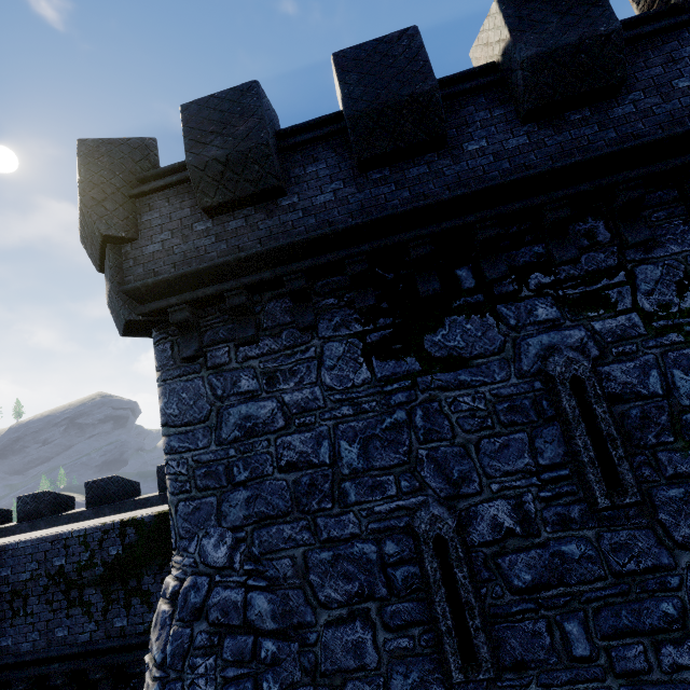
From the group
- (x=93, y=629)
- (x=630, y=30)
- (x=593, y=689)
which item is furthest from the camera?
(x=93, y=629)

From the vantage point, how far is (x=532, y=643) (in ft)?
14.3

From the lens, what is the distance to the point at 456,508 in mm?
4781

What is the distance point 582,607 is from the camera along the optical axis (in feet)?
14.3

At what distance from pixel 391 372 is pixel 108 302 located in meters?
5.11

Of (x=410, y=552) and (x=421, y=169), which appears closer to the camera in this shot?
(x=410, y=552)

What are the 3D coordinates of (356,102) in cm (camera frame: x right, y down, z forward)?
(17, -355, 506)

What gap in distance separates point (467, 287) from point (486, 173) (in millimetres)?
1682

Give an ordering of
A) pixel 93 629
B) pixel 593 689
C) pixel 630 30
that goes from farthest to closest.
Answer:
pixel 93 629 > pixel 630 30 > pixel 593 689

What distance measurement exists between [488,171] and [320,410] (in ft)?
14.3

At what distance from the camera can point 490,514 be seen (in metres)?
4.70

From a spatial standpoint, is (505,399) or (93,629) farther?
(93,629)

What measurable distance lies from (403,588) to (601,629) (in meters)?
2.42

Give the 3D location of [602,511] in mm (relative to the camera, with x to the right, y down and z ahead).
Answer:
(3345, 2167, 4488)

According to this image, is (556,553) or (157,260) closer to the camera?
(556,553)

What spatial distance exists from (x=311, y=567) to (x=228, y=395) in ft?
9.30

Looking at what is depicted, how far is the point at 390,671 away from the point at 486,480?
279cm

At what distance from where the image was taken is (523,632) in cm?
440

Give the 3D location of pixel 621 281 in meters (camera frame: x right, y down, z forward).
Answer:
(4.00, -0.91, 5.00)

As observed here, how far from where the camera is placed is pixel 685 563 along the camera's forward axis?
4273 millimetres

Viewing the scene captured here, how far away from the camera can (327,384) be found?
538 cm

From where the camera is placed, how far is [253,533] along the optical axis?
202 inches

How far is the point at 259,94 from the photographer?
212 inches
